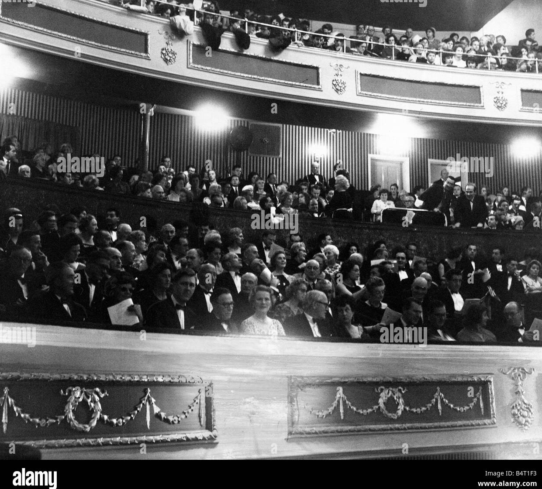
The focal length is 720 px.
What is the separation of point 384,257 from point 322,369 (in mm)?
1072

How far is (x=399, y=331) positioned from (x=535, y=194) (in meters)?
2.66

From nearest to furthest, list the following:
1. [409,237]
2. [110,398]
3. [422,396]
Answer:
[110,398], [422,396], [409,237]

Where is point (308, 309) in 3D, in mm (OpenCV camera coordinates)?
(214, 372, 4133)

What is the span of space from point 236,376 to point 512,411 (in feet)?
5.70

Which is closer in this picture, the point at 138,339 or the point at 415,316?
the point at 138,339

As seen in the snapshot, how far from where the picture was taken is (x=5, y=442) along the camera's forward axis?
324cm

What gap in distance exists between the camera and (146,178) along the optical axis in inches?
187

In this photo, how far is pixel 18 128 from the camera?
546cm

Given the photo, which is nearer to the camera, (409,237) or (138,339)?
(138,339)

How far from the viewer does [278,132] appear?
6372mm

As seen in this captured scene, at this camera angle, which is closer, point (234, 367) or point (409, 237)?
point (234, 367)

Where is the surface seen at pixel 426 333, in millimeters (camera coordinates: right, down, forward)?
(937, 539, 4321)

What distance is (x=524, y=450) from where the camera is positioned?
422 cm

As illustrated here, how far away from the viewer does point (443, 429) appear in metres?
4.14

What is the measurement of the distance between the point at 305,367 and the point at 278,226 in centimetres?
111

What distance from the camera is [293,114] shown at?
630cm

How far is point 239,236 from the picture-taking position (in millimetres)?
4270

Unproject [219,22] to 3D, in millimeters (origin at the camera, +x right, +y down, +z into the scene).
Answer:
(-403, -1755, 5661)

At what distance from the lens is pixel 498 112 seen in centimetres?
658

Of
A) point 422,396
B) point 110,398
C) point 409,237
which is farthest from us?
point 409,237

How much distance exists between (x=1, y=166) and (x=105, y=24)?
162cm

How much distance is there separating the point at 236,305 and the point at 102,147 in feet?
7.33
